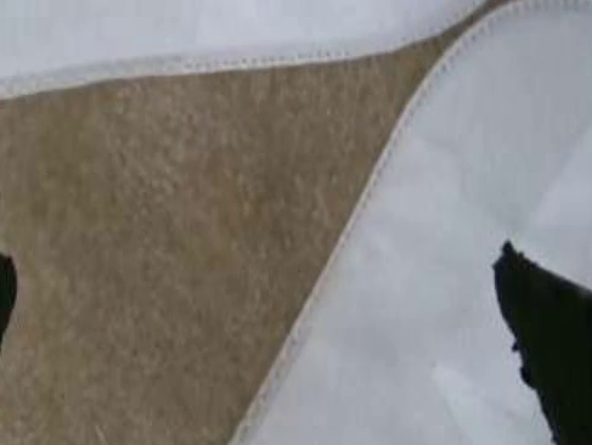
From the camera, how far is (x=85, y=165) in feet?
0.798

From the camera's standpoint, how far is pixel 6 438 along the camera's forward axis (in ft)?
0.748

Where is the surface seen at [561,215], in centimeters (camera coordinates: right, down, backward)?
(10.4, -0.1, -25.3)

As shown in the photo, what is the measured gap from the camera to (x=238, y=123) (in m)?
0.254

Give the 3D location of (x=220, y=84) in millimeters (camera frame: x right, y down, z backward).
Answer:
(-33, -44, -255)

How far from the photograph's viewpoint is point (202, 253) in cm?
24.3

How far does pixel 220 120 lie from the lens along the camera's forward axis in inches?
9.95

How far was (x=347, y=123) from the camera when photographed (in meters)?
0.259

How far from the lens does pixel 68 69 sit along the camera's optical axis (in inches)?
9.68

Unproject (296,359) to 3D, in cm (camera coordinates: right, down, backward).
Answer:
(-0.1, 4.1, -23.9)

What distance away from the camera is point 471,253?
25.1 centimetres

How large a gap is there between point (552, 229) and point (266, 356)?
0.120 metres

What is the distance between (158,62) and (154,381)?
0.331 feet

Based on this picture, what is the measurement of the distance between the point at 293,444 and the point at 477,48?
14.5 centimetres

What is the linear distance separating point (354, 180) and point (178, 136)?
0.247 ft

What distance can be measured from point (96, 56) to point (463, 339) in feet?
0.577

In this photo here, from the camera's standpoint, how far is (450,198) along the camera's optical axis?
0.828ft

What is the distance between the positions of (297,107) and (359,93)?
2.7 cm
